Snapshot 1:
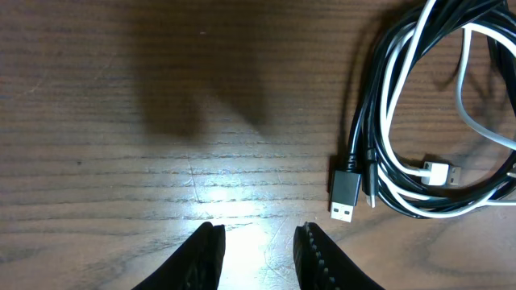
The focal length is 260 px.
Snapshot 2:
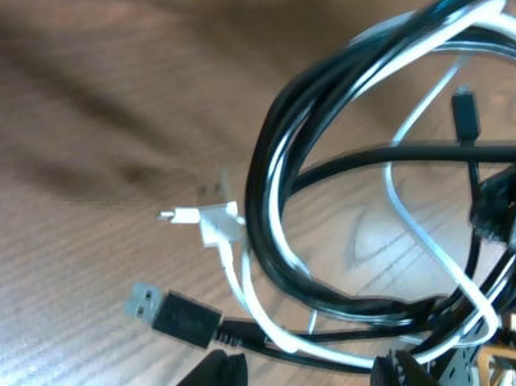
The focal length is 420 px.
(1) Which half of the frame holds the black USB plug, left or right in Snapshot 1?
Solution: right
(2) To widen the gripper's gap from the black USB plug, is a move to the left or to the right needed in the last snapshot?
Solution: right
